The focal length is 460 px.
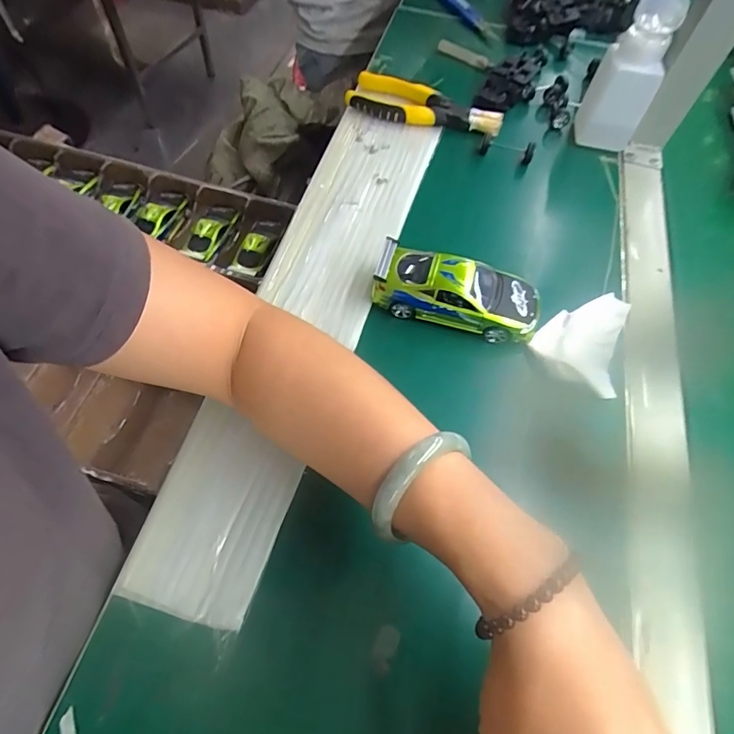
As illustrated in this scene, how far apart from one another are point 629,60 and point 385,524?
49.0cm

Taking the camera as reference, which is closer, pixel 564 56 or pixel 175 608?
pixel 175 608

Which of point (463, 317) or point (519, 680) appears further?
point (463, 317)

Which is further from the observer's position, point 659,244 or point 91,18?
point 91,18

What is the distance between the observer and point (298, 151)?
0.803 m

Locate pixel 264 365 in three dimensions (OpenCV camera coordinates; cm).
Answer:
(-5.8, -0.1, 26.2)

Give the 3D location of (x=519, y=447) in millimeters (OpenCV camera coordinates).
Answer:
(131, 69, 397)

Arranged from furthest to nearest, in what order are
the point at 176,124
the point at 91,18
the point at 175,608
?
the point at 91,18
the point at 176,124
the point at 175,608

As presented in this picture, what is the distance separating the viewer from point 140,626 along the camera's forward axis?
0.262m

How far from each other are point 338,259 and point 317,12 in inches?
28.46

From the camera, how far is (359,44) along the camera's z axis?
0.873m

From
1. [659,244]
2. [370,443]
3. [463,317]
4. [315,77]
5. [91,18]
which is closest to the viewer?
[370,443]

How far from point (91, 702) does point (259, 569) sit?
103 millimetres

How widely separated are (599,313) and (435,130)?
0.870ft

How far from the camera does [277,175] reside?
0.766 metres

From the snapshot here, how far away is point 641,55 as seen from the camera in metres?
0.436

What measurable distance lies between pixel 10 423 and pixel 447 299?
27.4 centimetres

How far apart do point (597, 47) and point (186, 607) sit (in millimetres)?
793

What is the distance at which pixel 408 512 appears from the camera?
0.712ft

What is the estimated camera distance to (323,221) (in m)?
0.428

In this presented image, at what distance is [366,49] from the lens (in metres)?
0.862

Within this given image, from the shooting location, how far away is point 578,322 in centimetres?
37.2

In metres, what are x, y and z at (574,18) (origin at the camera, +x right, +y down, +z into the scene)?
(0.265, -0.447, 0.594)
